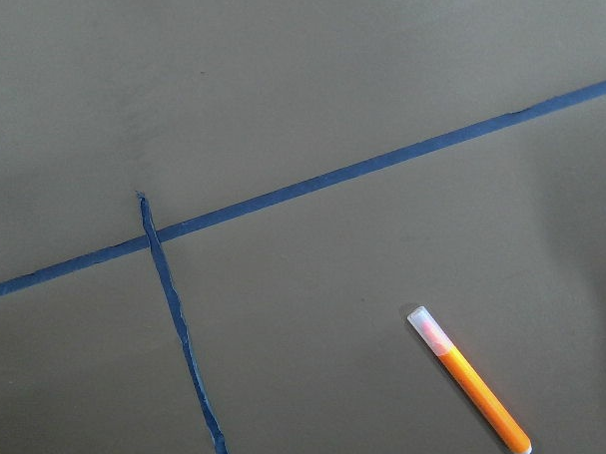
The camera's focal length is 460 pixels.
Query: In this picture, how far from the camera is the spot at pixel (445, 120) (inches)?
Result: 14.1
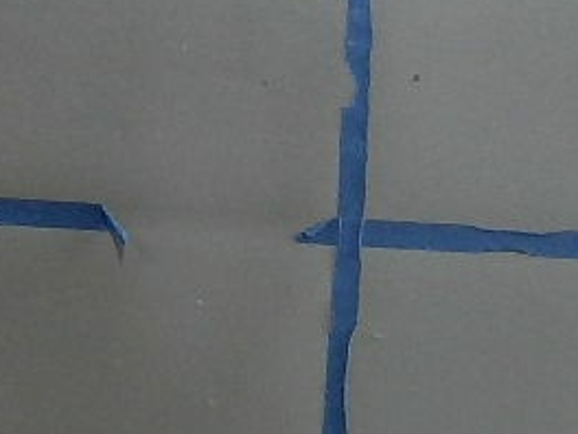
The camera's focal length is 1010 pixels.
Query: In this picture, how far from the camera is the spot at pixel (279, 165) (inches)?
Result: 14.7
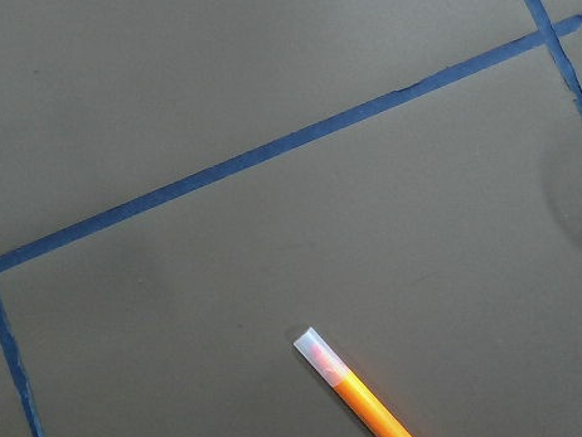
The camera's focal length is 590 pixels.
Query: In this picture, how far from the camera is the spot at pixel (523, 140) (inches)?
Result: 14.8
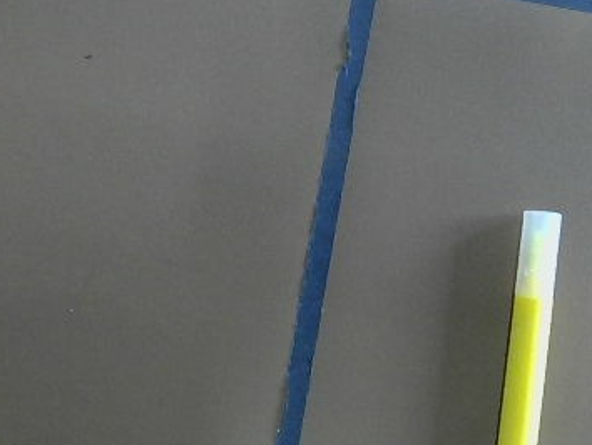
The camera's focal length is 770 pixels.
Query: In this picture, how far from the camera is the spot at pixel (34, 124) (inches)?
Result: 13.0
